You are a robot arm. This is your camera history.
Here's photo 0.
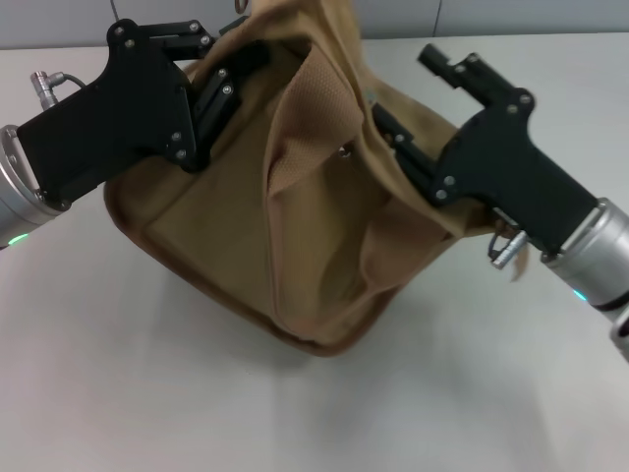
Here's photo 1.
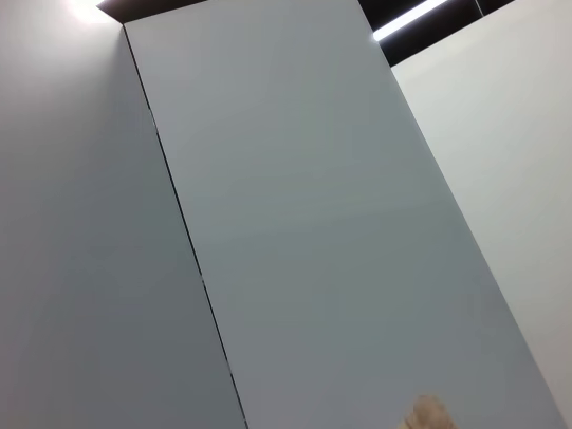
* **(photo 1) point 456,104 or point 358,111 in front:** Point 358,111
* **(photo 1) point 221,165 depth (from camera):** 106.7cm
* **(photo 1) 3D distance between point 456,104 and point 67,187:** 212.9cm
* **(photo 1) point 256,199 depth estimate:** 104.2cm
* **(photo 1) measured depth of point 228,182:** 105.6cm
